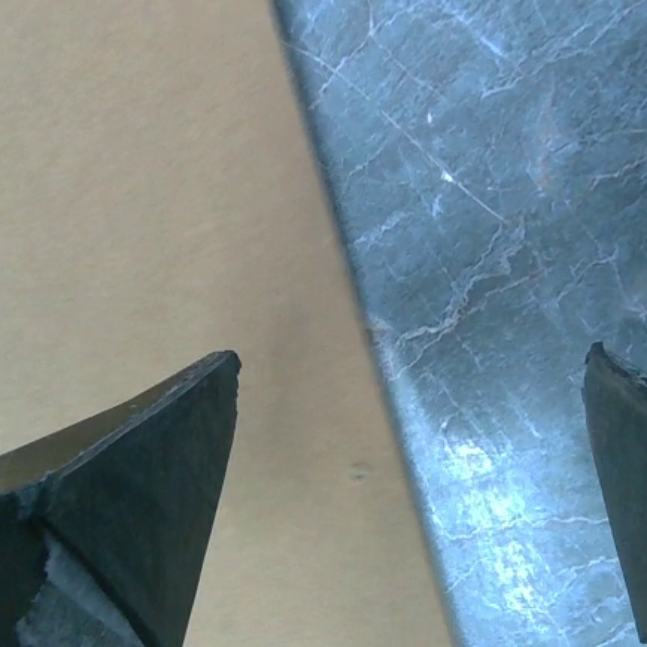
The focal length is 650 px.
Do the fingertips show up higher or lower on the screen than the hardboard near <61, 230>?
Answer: lower
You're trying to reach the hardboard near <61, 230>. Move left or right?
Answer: left
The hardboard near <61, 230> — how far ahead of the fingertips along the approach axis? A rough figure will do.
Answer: ~8 cm
